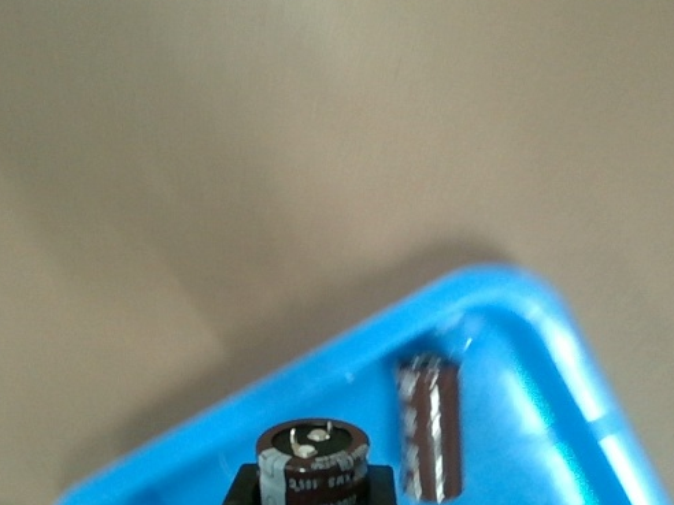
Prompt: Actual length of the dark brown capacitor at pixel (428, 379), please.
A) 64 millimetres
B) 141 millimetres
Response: A

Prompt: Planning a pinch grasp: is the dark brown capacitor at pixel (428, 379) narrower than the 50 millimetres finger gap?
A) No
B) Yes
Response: B

